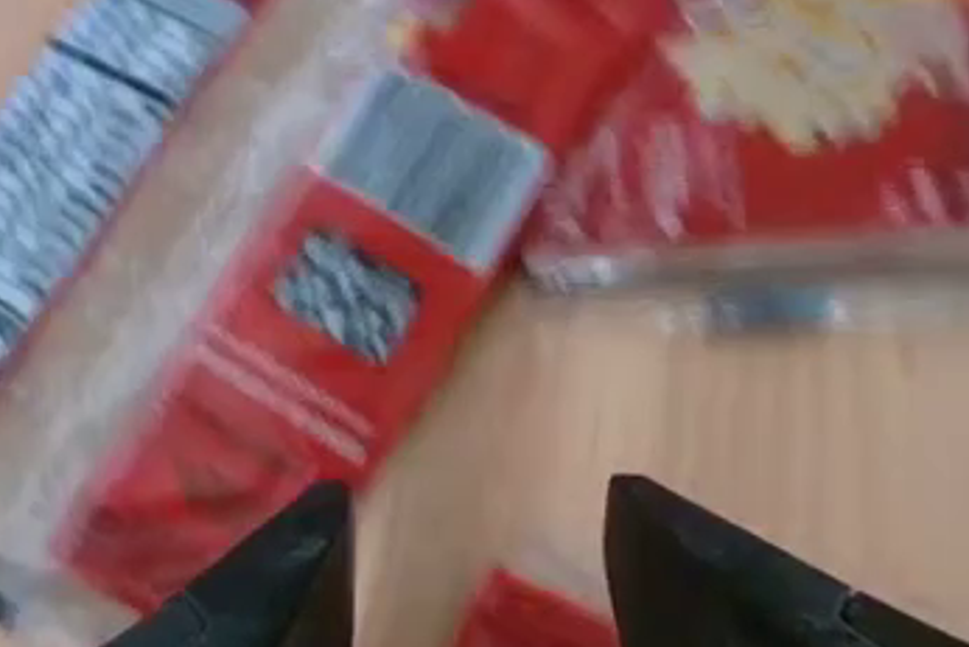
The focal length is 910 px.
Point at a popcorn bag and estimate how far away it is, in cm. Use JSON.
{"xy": [147, 340], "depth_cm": 17.6}
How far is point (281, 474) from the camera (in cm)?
16.9
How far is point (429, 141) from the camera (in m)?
0.18
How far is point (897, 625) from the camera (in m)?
0.07
